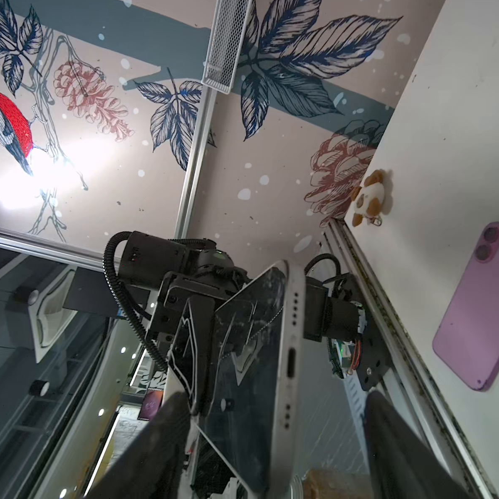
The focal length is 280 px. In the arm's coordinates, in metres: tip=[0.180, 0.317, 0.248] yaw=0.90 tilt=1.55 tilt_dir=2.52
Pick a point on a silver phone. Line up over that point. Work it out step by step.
Silver phone: pixel (247, 426)
Going straight down, the gripper lands at: (272, 404)
Gap right in the image ≈ -0.013 m
Gap up in the image ≈ -0.001 m
Image right, in the arm's axes = (cos(yaw), sin(yaw)) = (cos(0.90), sin(0.90)) = (0.622, 0.783)
Image up, in the arm's axes = (-sin(yaw), cos(yaw)) = (-0.783, 0.622)
Move = gap right × image right + gap up × image up = -0.013 × (0.622, 0.783) + (-0.001) × (-0.783, 0.622) = (-0.007, -0.011) m
New position = tip + move = (0.180, 0.317) + (-0.007, -0.011) = (0.173, 0.306) m
Distance to move = √((-0.007)² + (-0.011)²) = 0.013 m
Lined up before moving (within 0.02 m)? 0.013 < 0.02, so yes
